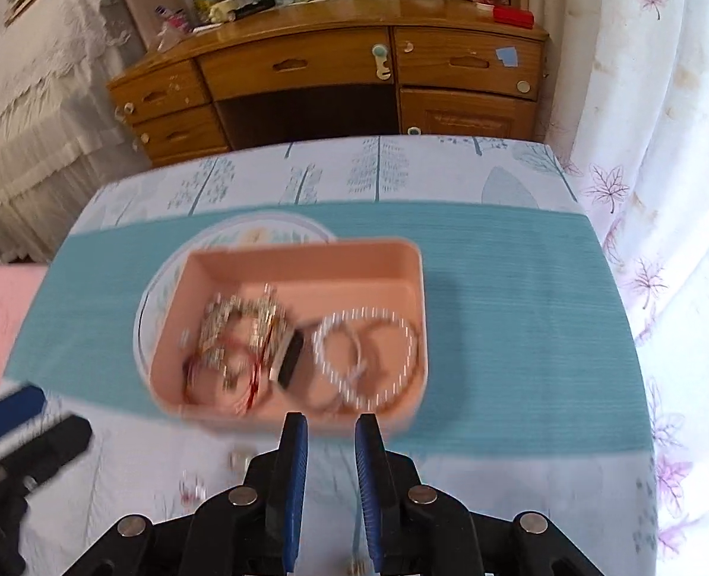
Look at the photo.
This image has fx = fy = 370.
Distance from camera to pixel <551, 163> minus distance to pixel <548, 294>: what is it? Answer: My estimate is 89 millimetres.
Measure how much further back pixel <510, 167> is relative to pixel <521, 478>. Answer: Just about 152 millimetres.
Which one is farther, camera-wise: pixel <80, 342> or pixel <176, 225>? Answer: Pixel <176, 225>.
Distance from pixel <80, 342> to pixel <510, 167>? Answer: 427 millimetres
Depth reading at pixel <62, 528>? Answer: That's 159 millimetres.
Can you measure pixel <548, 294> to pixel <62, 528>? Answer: ~403 millimetres
